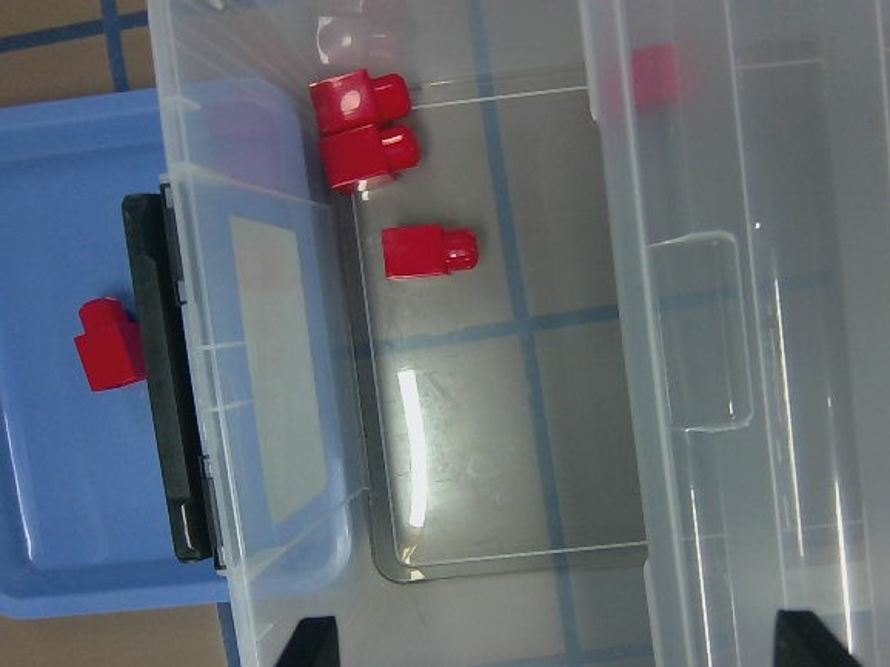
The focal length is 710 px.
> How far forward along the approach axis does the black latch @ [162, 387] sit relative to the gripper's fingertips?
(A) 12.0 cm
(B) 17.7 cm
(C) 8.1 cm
B
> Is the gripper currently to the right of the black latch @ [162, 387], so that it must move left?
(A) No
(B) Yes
B
